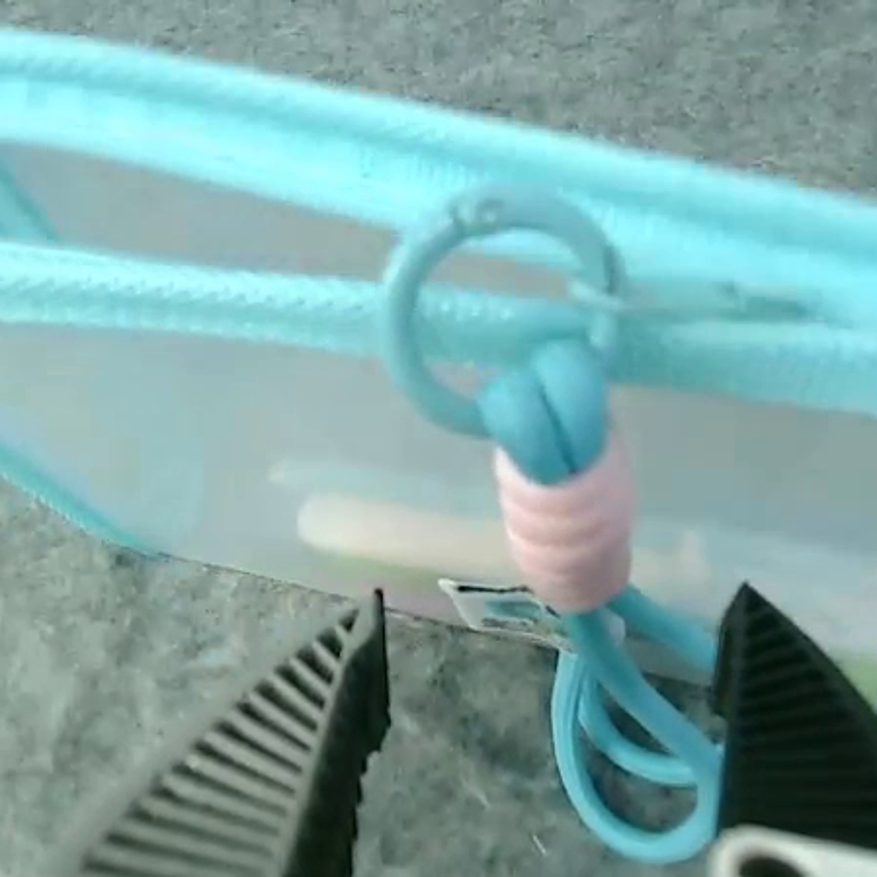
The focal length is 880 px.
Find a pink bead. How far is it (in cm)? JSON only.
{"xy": [557, 516], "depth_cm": 9.3}
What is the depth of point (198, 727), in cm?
9.3
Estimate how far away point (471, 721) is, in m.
0.190
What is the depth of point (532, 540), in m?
0.097
